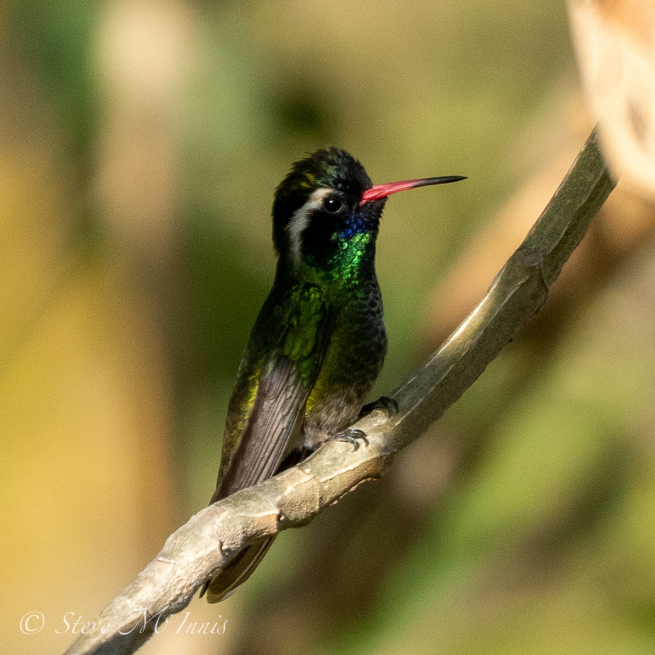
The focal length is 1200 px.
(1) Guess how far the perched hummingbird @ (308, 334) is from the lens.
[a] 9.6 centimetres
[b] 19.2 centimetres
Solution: [b]
